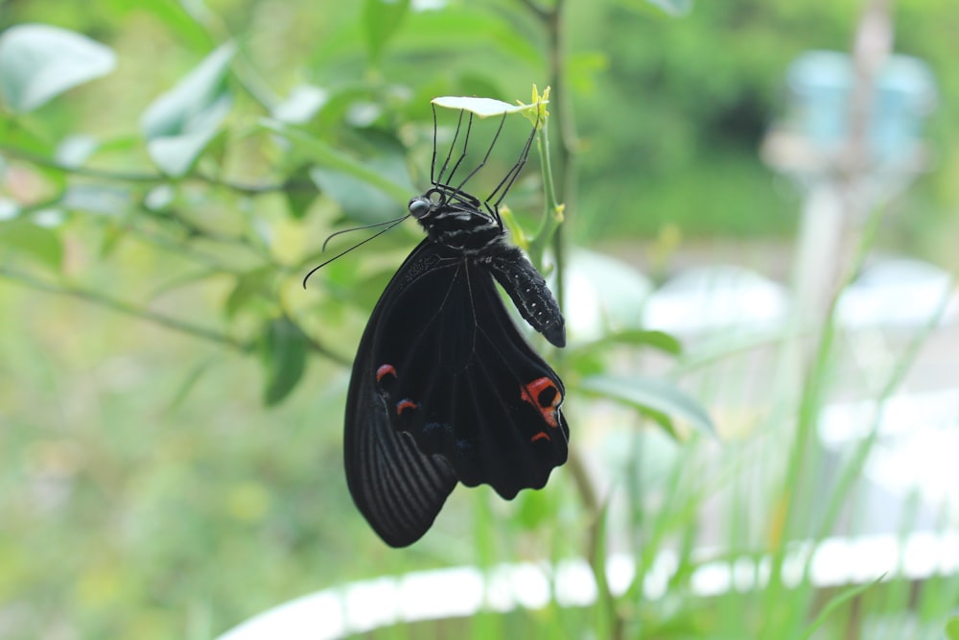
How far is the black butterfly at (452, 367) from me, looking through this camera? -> approximately 9.2 in
